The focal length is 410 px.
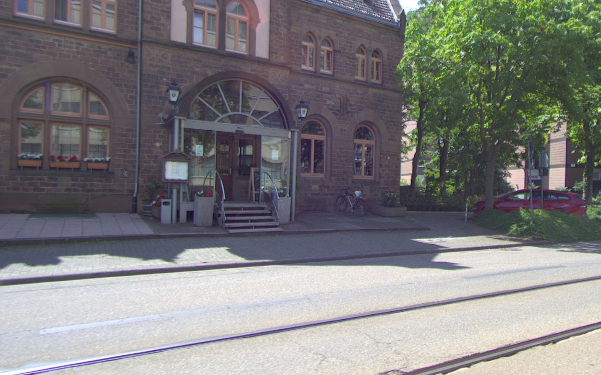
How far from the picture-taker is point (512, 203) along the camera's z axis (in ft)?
58.0

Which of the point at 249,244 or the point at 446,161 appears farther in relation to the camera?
the point at 446,161

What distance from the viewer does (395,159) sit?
723 inches

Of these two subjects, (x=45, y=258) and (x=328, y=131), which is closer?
(x=45, y=258)

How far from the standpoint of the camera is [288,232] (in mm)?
11376

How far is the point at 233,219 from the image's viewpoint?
1235 centimetres

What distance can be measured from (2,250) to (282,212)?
6685mm

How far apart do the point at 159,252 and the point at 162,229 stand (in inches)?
74.1

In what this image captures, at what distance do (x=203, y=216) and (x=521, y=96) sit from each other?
1253 centimetres

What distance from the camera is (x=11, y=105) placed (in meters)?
12.1

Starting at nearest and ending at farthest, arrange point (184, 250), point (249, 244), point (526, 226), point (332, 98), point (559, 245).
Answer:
1. point (184, 250)
2. point (249, 244)
3. point (559, 245)
4. point (526, 226)
5. point (332, 98)

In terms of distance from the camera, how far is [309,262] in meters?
8.51

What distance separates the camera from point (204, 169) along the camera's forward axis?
14427mm

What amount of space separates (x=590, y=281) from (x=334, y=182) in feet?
36.4

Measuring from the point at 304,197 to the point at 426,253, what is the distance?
7224mm

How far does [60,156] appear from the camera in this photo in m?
12.7

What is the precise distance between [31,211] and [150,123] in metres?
4.07

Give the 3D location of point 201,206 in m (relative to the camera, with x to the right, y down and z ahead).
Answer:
(-2.67, 0.50, 11.34)

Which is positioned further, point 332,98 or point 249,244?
point 332,98

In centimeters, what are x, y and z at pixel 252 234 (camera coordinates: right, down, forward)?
(-125, 117, 1097)

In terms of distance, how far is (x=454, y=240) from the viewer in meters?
11.8

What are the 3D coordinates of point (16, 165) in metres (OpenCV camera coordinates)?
(-7.99, -0.60, 12.18)

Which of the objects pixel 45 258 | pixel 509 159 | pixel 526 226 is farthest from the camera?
pixel 509 159
